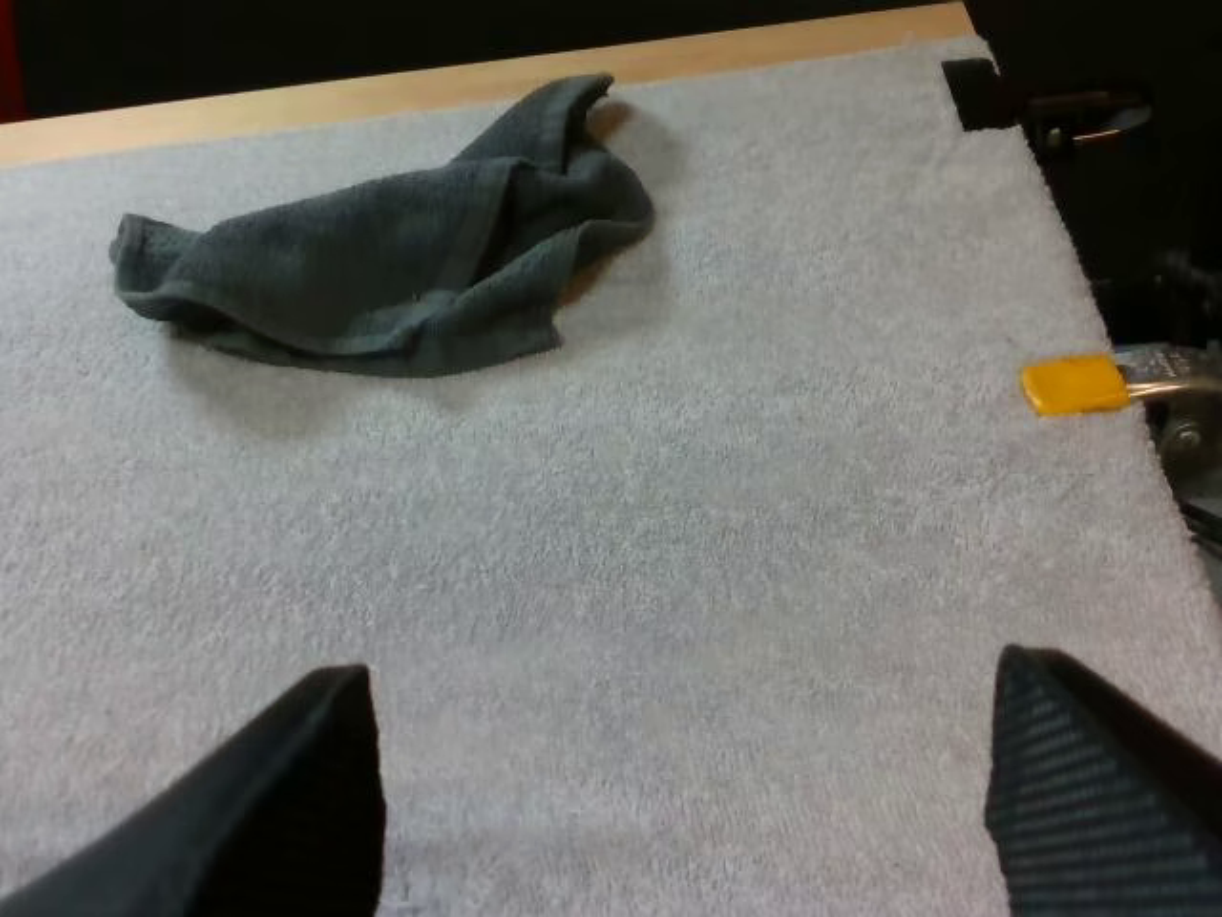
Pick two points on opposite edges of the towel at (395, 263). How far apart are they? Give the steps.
Actual span: about 22.0 cm
Opposite edges: (182, 330), (642, 187)
Span in the image = sqrt((642 - 182)^2 + (330 - 187)^2) = 482 px
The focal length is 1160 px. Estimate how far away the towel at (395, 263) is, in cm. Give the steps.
Distance from the camera = focal length * actual span / span in the image = 1160 * 22.0 / 482 = 52.9 cm
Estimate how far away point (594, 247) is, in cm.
52.6
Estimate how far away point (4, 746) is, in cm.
40.2
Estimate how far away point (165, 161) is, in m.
0.631
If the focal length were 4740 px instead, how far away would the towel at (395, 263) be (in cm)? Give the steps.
Distance from the camera = focal length * actual span / span in the image = 4740 * 22.0 / 482 = 216.3 cm
